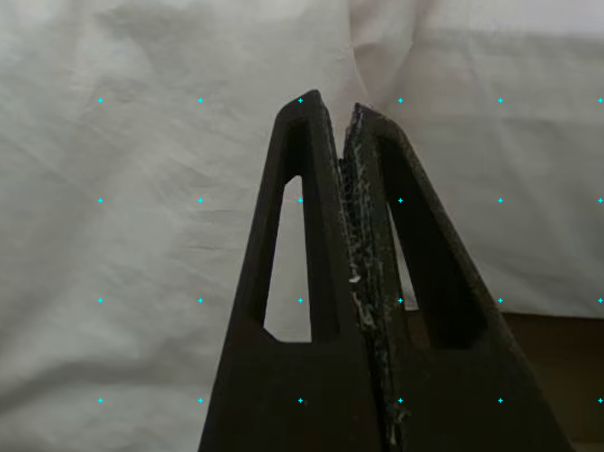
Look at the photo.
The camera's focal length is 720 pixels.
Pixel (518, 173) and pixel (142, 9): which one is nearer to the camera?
pixel (142, 9)

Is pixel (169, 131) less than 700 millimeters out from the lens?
yes

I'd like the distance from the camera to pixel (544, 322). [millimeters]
around 654 millimeters

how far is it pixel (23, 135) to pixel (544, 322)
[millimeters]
around 472 millimeters

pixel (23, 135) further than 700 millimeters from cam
no

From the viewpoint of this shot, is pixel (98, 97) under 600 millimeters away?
yes

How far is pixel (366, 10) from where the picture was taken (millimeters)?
around 375 millimeters

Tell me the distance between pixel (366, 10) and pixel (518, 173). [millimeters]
around 157 millimeters

